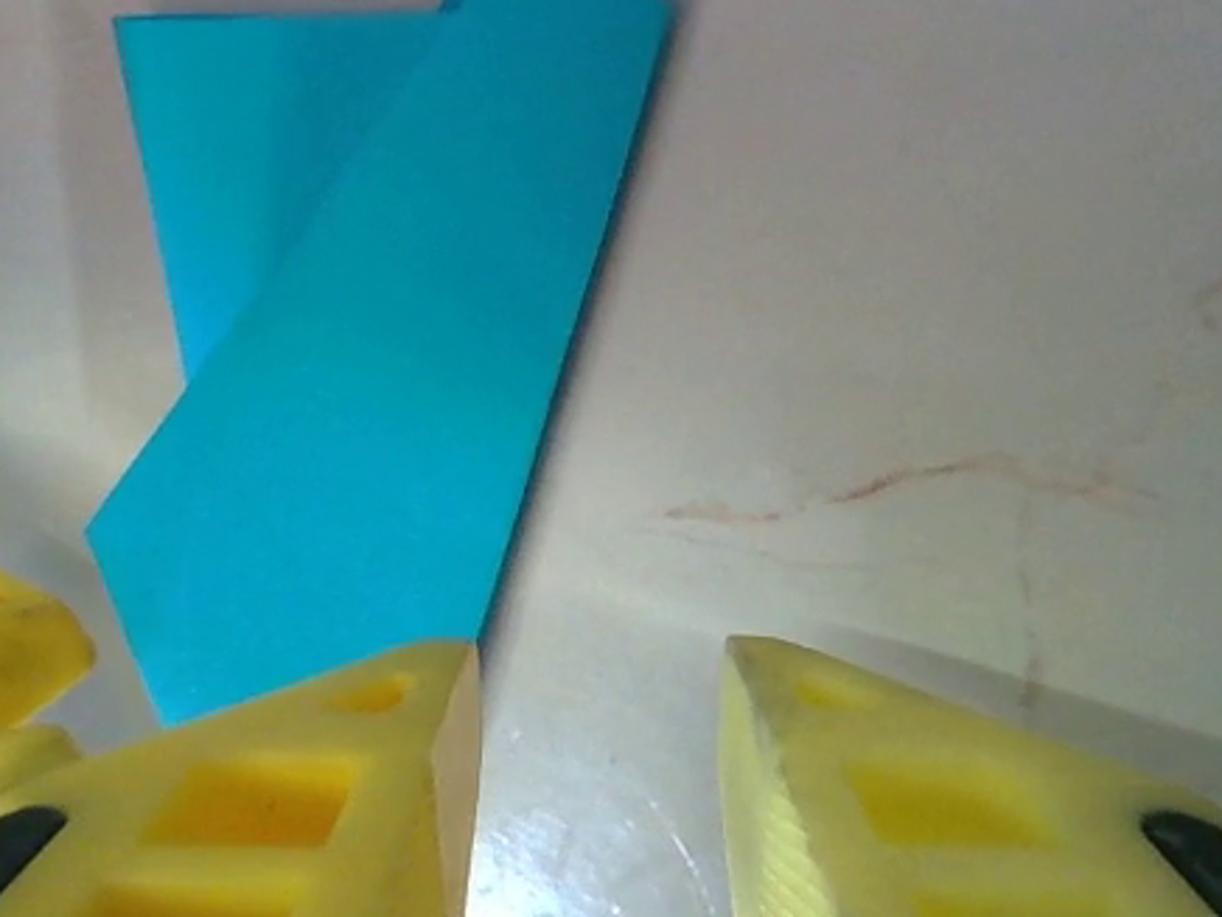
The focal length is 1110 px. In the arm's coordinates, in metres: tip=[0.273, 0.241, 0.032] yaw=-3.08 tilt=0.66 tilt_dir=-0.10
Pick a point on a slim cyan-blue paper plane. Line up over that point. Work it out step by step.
Slim cyan-blue paper plane: at (315, 517)
Going straight down, the gripper lands at: (727, 582)
Offset right in the image ≈ -0.056 m
Offset up in the image ≈ -0.010 m, ignoring height (the point only appears above the landing spot because of the viewpoint)
Image right, in the arm's axes = (cos(yaw), sin(yaw)) = (cos(-3.08), sin(-3.08)) = (-0.998, -0.062)
Image up, in the arm's axes = (-sin(yaw), cos(yaw)) = (0.062, -0.998)
Move = offset right * image right + offset up * image up = -0.056 * (-0.998, -0.062) + (-0.010) * (0.062, -0.998) = (0.055, 0.013) m
Goal = tip + move = (0.273, 0.241) + (0.055, 0.013) = (0.328, 0.254) m
Length of the move = sqrt(0.055^2 + 0.013^2) = 0.057 m
Lined up to begin with (within 0.02 m)? 0.057 >= 0.02, so no
